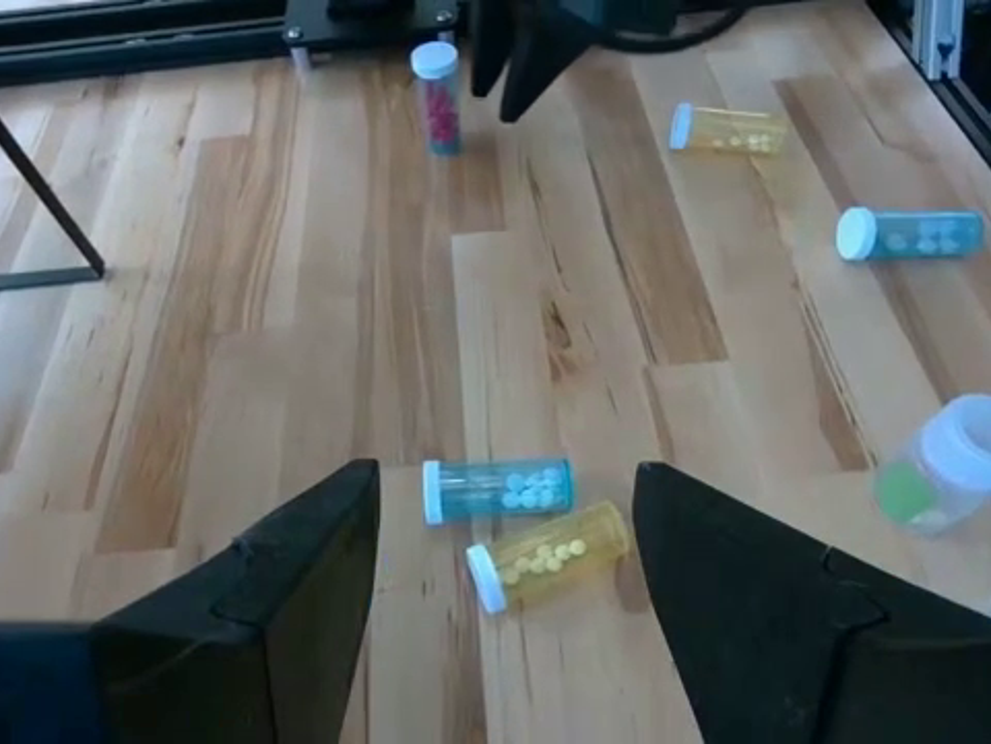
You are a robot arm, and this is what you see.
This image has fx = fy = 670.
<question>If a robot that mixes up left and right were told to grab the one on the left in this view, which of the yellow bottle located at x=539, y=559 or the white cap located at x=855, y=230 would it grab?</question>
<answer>the white cap</answer>
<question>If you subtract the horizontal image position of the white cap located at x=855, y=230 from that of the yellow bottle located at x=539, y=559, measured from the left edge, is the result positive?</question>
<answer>no</answer>
